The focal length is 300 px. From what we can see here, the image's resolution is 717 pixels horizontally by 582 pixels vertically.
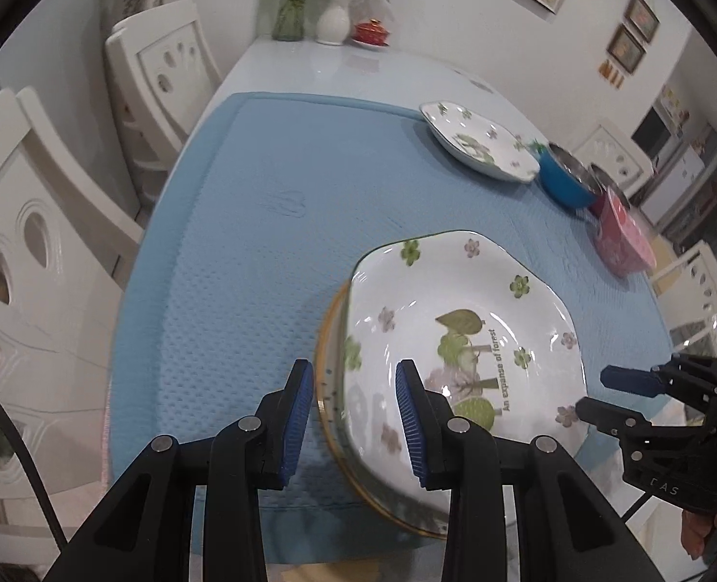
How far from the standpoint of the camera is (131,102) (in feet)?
0.786

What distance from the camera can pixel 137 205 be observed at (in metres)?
1.002

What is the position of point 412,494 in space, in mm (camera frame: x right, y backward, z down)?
(22, -99, 83)

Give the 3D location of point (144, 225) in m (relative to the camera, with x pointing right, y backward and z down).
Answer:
(-0.930, -1.025, -0.286)

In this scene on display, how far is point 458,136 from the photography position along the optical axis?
38.4 cm

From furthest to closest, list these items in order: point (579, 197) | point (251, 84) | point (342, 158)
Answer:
1. point (251, 84)
2. point (579, 197)
3. point (342, 158)

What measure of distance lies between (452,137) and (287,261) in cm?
32.7

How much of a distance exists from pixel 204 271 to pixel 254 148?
0.506 ft

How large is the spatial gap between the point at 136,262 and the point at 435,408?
0.704 feet

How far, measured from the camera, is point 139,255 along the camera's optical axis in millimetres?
176

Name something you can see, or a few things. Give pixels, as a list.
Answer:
- gold-rimmed plate (328,404)

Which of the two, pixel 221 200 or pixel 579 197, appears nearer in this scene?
pixel 221 200

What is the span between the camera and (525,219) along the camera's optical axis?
31.4cm

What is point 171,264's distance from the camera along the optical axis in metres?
0.180

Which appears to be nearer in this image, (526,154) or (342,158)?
(342,158)

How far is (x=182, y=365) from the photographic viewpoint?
149 millimetres

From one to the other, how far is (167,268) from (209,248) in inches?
1.37

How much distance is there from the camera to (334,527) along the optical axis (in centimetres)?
12.4
